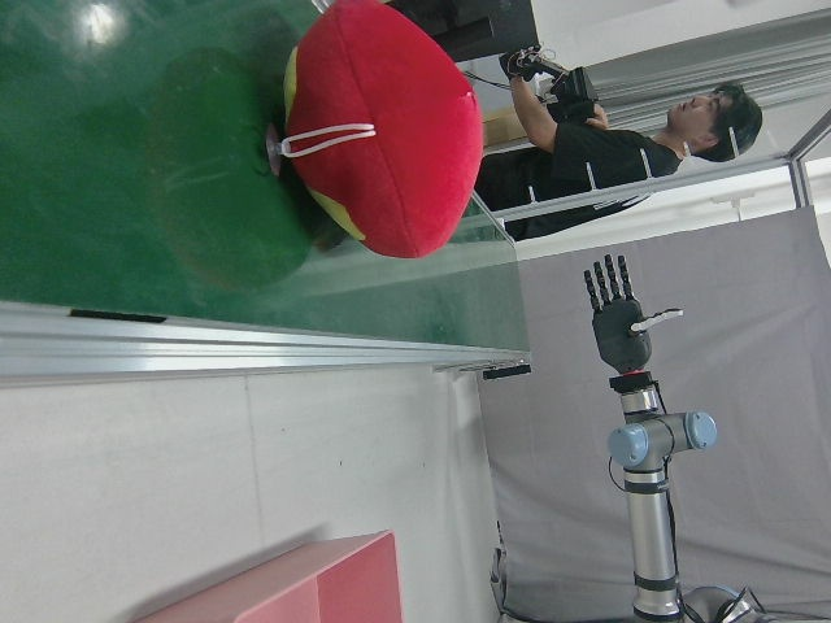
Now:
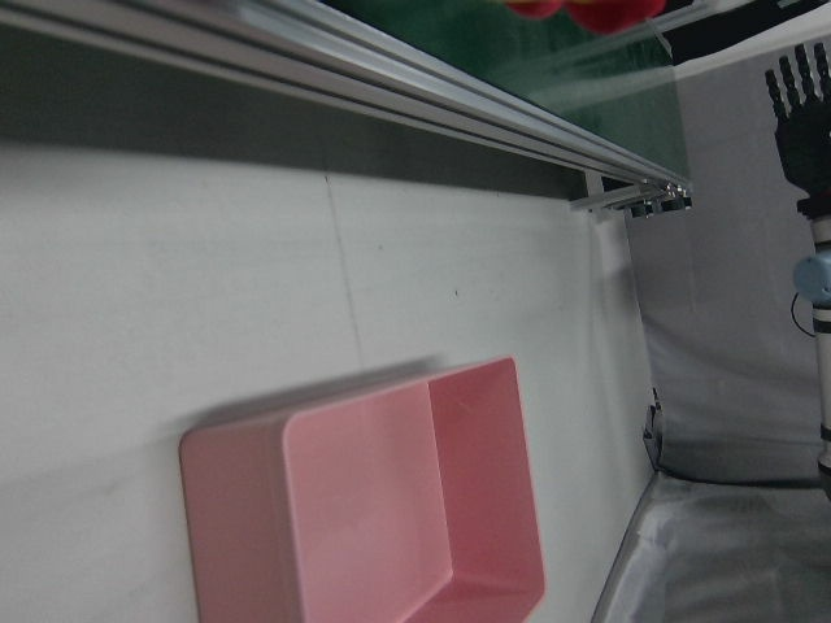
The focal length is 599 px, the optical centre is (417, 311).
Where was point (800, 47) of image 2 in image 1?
[608, 256]
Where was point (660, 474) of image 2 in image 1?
[504, 616]
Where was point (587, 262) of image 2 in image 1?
[445, 418]
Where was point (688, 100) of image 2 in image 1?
[527, 278]
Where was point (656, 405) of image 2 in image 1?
[501, 549]
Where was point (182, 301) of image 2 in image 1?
[127, 503]
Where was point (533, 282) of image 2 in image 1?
[402, 443]
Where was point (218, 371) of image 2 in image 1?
[150, 565]
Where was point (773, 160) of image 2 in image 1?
[592, 335]
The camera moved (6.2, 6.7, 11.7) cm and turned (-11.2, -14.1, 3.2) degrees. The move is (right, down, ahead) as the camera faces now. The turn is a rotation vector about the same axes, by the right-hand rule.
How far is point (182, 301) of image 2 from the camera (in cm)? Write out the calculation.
In image 1: (127, 503)
Lens distortion: small
Corrected for the turn = (127, 503) rotated by (11.2, 14.1, -3.2) degrees = (307, 380)
Shift in x = 307 - 182 = 125 px
Pixels from centre = 307 - 417 = -110 px
Depth = (focal length × move right - pixels from centre × move ahead) / shift = (599 × 6.2 - (-110) × 11.7) / 125 = (3713.8 - (-1287)) / 125 = 5000.8 / 125 = 40.0 cm
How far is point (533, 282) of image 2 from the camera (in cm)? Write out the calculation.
In image 1: (402, 443)
Lens distortion: small
Corrected for the turn = (402, 443) rotated by (11.2, 14.1, -3.2) degrees = (555, 322)
Shift in y = 322 - 282 = 40 px
Pixels from centre = 322 - 311 = 11 px
Depth = (focal length × move down - pixels from centre × move ahead) / shift = (599 × 6.7 - 11 × 11.7) / 40 = (4013.3 - 128.7) / 40 = 3884.6 / 40 = 97.1 cm
